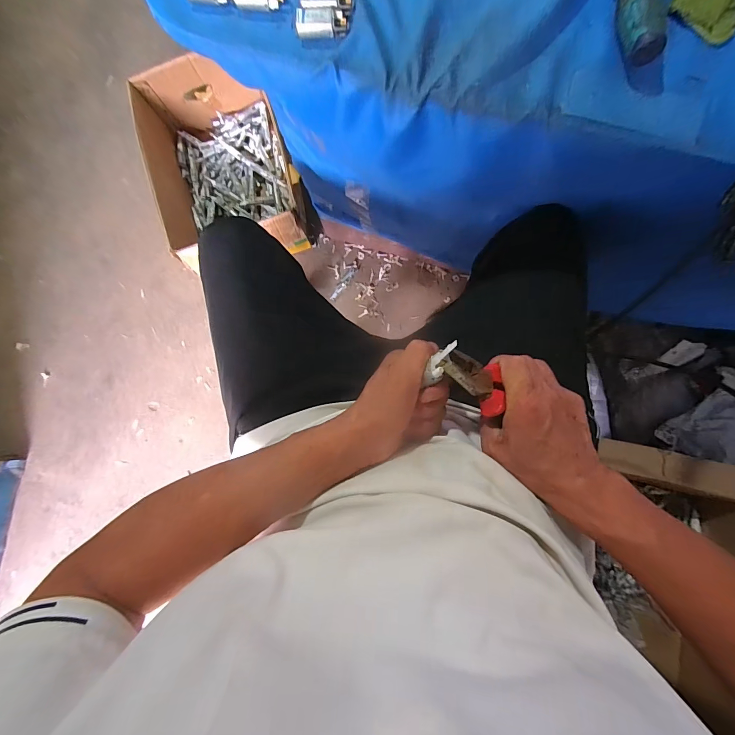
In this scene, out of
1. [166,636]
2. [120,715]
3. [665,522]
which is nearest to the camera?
[120,715]

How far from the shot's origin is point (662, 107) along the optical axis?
305 mm

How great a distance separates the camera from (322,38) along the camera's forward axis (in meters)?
0.321

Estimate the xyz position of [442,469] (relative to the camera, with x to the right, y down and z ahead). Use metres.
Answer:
(0.061, 0.083, 0.287)

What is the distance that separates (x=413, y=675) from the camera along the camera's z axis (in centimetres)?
17.9

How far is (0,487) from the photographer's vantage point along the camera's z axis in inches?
36.67

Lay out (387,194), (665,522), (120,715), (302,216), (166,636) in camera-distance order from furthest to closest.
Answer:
(302,216), (387,194), (665,522), (166,636), (120,715)

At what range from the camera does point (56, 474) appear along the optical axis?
3.179 feet

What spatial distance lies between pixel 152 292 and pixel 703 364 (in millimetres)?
1363

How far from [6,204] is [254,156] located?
76.5 cm

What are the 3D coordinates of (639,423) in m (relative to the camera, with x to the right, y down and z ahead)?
(0.616, 0.127, 0.800)

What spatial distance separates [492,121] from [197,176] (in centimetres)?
91.0

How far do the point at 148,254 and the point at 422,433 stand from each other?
103.1 centimetres

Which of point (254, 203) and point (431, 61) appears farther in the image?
point (254, 203)

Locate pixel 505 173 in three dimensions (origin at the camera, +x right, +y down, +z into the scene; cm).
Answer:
(15.6, -21.9, 40.0)

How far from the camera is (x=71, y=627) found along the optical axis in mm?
210

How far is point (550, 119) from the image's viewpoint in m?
0.310

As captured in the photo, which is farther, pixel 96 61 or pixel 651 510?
pixel 96 61

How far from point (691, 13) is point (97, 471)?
4.407 feet

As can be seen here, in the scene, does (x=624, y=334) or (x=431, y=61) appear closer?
(x=431, y=61)

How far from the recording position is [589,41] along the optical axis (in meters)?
0.309

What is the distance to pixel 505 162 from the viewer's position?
37.7 centimetres

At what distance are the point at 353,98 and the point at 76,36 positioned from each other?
1.271m
